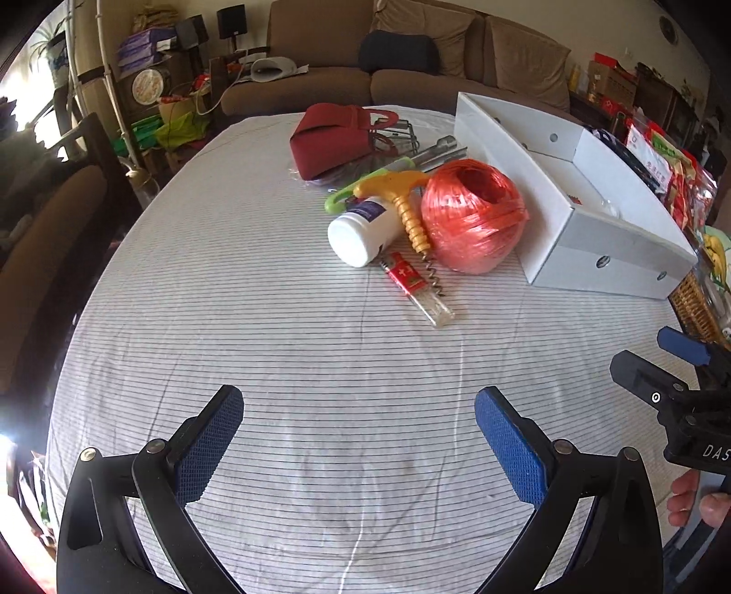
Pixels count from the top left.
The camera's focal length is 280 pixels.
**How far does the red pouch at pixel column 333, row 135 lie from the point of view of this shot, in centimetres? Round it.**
27 centimetres

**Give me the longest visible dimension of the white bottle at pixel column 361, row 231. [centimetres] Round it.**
7 centimetres

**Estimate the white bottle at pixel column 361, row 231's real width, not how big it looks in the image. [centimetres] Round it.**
5 centimetres

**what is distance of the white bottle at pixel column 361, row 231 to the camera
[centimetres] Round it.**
22 centimetres

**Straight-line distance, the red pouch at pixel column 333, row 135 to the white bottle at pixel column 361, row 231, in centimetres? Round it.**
14 centimetres

